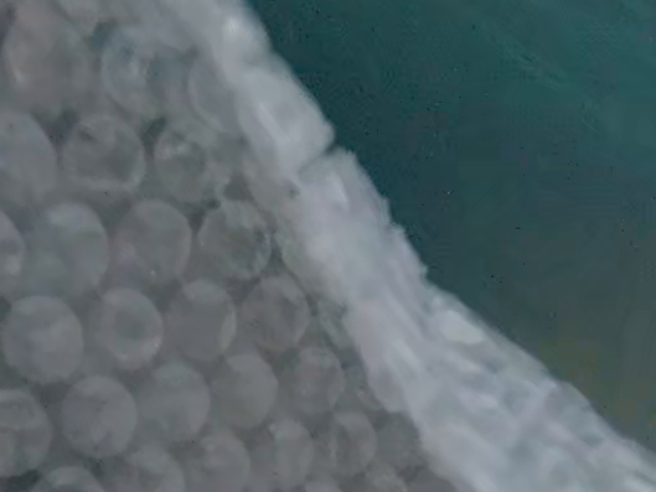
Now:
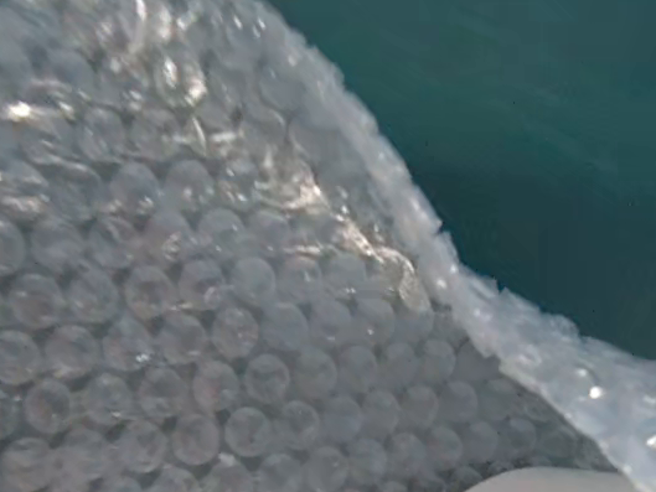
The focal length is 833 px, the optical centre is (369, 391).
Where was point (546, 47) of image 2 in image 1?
out of view
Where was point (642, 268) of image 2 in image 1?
[642, 282]
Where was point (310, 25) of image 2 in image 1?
out of view
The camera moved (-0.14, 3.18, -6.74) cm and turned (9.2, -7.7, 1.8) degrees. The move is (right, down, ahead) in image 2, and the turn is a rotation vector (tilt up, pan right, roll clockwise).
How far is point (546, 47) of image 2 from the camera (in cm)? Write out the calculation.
Same point in image 1: out of view, so can't triangulate
Estimated depth ≈ 19.2 cm
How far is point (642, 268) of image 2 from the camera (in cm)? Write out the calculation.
Same point in image 1: (642, 282)
Lens distortion: small, but non-square pixels can throw off triangulation
Estimated depth ≈ 20.5 cm
